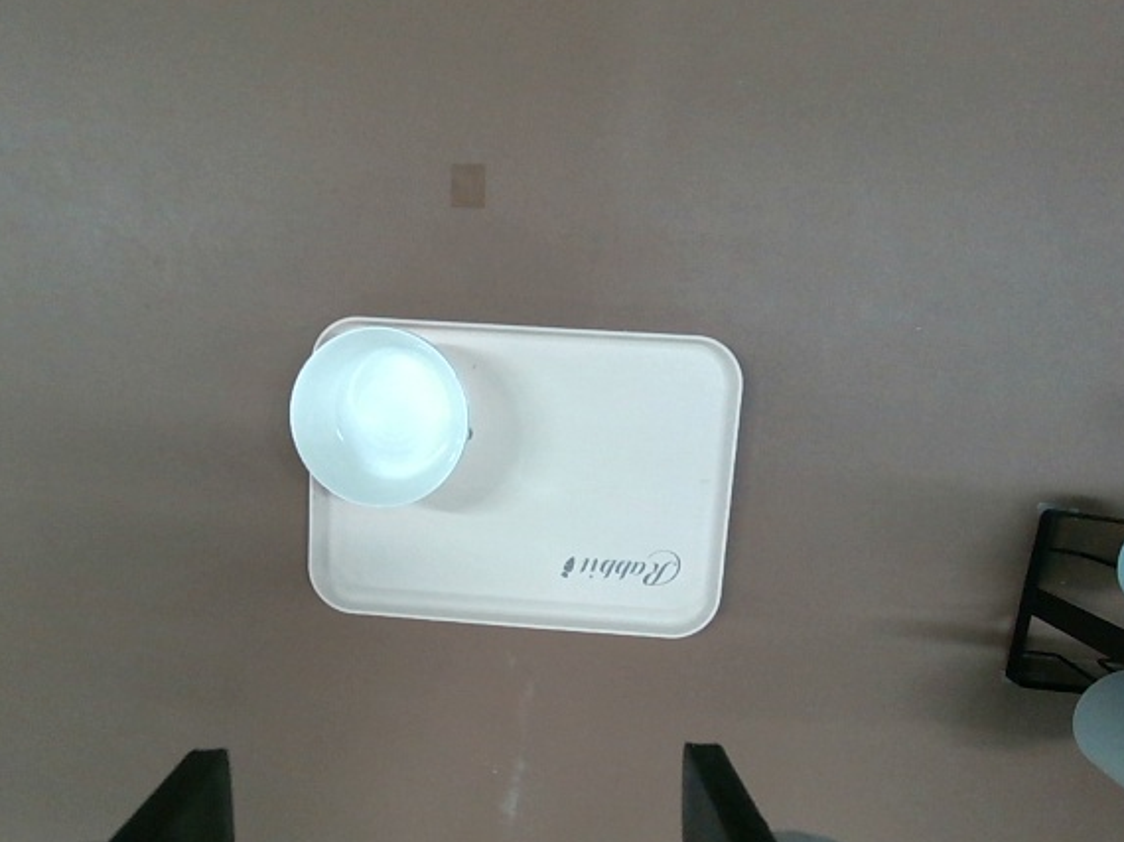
narrower than 2.8 inches, the white bowl @ (377,415)? Write 1 for yes and 0 for no.
0
Checking: how far is the cream tray @ (661,484) from my camera right now? Tell me briefly.
The cream tray @ (661,484) sits 21.8 inches from the camera.
Let me know the depth of the white bowl @ (377,415). Tell me briefly.
From where the picture was taken, the white bowl @ (377,415) is about 21.4 inches away.
